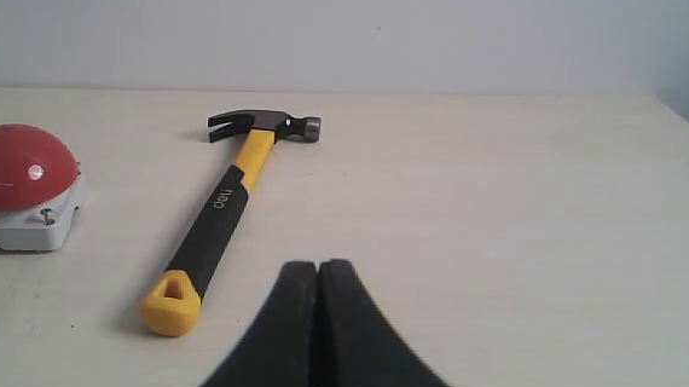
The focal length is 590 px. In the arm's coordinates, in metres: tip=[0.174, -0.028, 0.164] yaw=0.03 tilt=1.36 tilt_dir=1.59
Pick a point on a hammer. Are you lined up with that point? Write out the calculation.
Hammer: at (219, 212)
Going straight down, the gripper lands: below the image
Gap right in the image ~ -0.057 m
Gap up in the image ~ 0.247 m
Image right, in the arm's axes = (cos(yaw), sin(yaw)) = (cos(0.03), sin(0.03)) = (1.000, 0.030)
Image up, in the arm's axes = (-sin(yaw), cos(yaw)) = (-0.030, 1.000)
Move = gap right * image right + gap up * image up = -0.057 * (1.000, 0.030) + 0.247 * (-0.030, 1.000) = (-0.064, 0.245) m
Goal = tip + move = (0.174, -0.028) + (-0.064, 0.245) = (0.110, 0.217) m
Length of the move = sqrt((-0.064)**2 + 0.245**2) = 0.253 m
Lined up (within 0.02 m)? 0.253 >= 0.02, so no
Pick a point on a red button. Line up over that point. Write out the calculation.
Red button: at (10, 168)
Going straight down, the gripper lands: below the image
Gap right in the image ~ -0.195 m
Gap up in the image ~ 0.247 m
Image right, in the arm's axes = (cos(yaw), sin(yaw)) = (cos(0.03), sin(0.03)) = (1.000, 0.030)
Image up, in the arm's axes = (-sin(yaw), cos(yaw)) = (-0.030, 1.000)
Move = gap right * image right + gap up * image up = -0.195 * (1.000, 0.030) + 0.247 * (-0.030, 1.000) = (-0.202, 0.241) m
Goal = tip + move = (0.174, -0.028) + (-0.202, 0.241) = (-0.028, 0.213) m
Length of the move = sqrt((-0.202)**2 + 0.241**2) = 0.314 m
Lined up before moving (within 0.02 m)? 0.314 >= 0.02, so no
